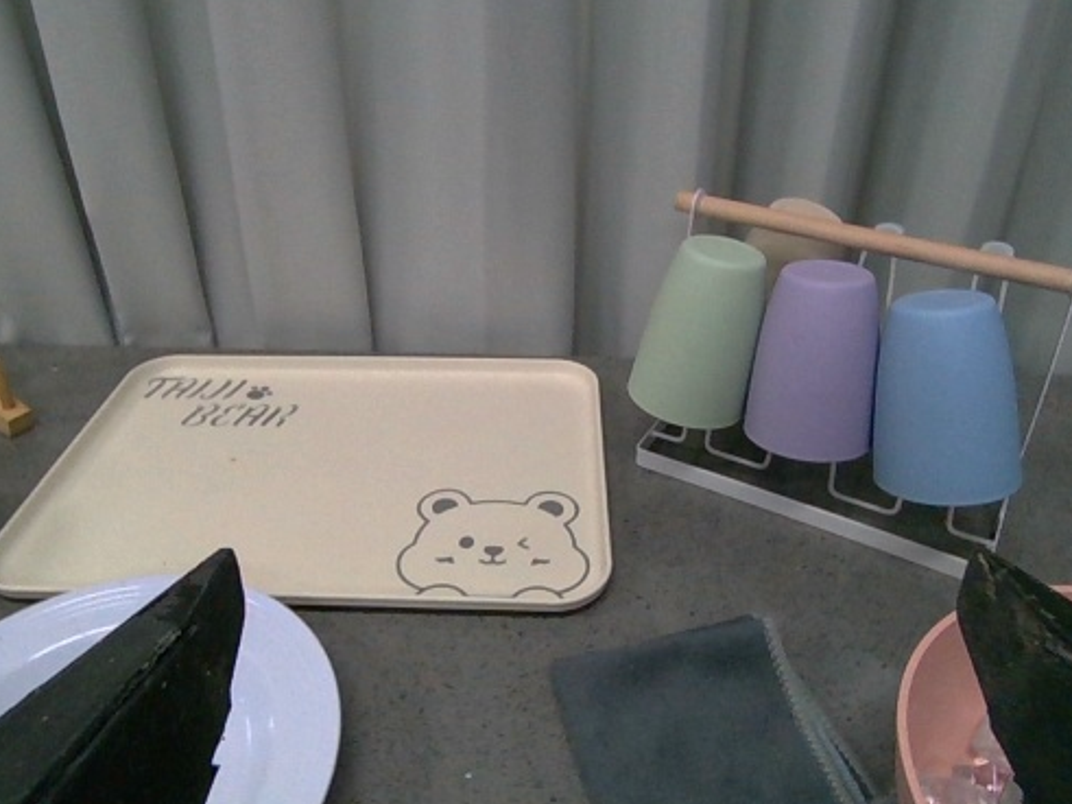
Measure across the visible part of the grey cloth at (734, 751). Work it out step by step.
Real size ≈ 12.1 cm
Edges: (588, 791), (831, 725)
Size in the image = √((831 - 588)² + (791 - 725)²) = 252 px
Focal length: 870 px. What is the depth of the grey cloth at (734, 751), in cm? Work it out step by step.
Distance = focal length × real size / size in the image = 870 × 12.1 / 252 = 41.8 cm
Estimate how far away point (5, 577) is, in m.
0.524
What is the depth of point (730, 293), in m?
0.523
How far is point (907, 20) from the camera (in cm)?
65.0
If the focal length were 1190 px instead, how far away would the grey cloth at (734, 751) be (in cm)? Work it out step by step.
Distance = focal length × real size / size in the image = 1190 × 12.1 / 252 = 57.1 cm
